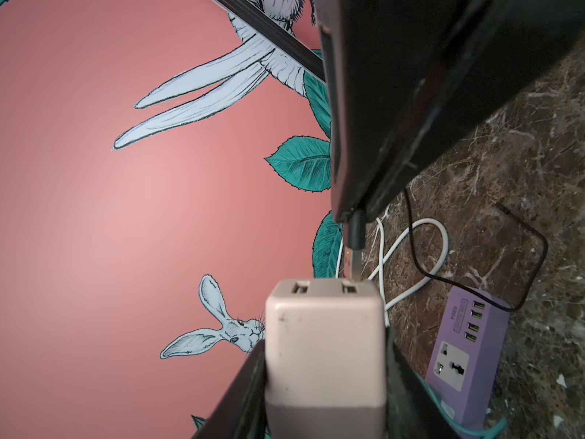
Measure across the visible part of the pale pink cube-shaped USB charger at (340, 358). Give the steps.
Real size: about 3.8 cm
Endpoints: (265, 358), (385, 358)
Size in pixels = 385 - 265 = 120 px
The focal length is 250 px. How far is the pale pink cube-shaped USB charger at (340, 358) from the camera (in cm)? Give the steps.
Depth = focal length * real size / size in pixels = 250 * 3.8 / 120 = 7.9 cm
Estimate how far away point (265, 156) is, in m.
0.64
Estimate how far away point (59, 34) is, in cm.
49.1
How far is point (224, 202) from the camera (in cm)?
57.8
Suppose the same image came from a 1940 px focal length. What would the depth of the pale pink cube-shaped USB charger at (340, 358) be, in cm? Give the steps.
Depth = focal length * real size / size in pixels = 1940 * 3.8 / 120 = 61.4 cm
